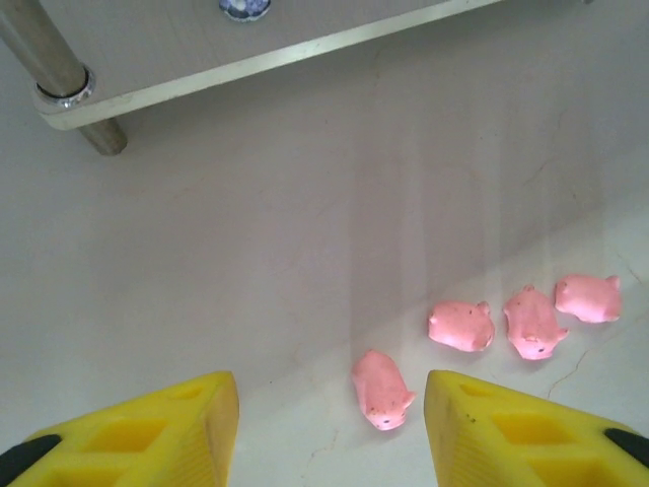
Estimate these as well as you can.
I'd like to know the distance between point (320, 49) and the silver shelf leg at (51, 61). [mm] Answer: ~155 millimeters
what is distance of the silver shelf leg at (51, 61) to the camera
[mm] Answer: ~198 millimeters
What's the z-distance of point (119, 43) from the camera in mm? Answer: ~236 millimeters
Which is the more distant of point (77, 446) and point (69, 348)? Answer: point (69, 348)
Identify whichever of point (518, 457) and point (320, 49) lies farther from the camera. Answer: point (320, 49)
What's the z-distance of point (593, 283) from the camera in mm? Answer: ~276 millimeters
